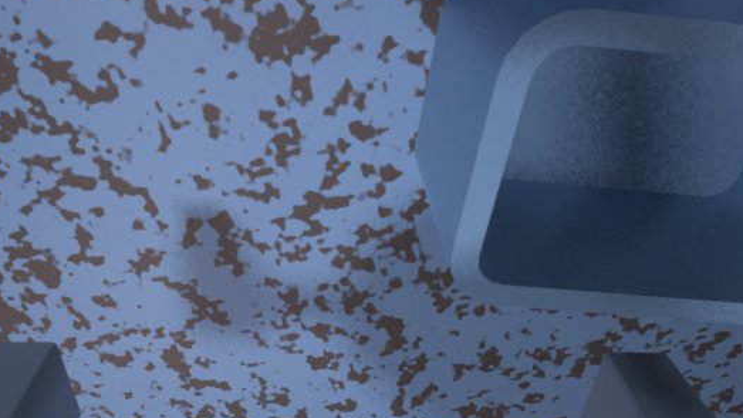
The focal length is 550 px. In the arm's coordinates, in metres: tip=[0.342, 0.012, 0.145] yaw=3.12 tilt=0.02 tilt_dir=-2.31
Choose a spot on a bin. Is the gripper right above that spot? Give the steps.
Bin: pixel (608, 145)
Going straight down, the gripper lands at: (328, 192)
Error right in the picture ≈ 0.072 m
Error up in the picture ≈ 0.016 m
Picture right, in the arm's axes = (cos(yaw), sin(yaw)) = (cos(3.12), sin(3.12)) = (-1.000, 0.022)
Picture up, in the arm's axes = (-sin(yaw), cos(yaw)) = (-0.022, -1.000)
Move = error right × picture right + error up × picture up = 0.072 × (-1.000, 0.022) + 0.016 × (-0.022, -1.000) = (-0.072, -0.014) m
New position = tip + move = (0.342, 0.012) + (-0.072, -0.014) = (0.270, -0.002) m
Length of the move = √((-0.072)² + (-0.014)²) = 0.073 m
Lined up (within 0.02 m)? 0.073 ≥ 0.02, so no
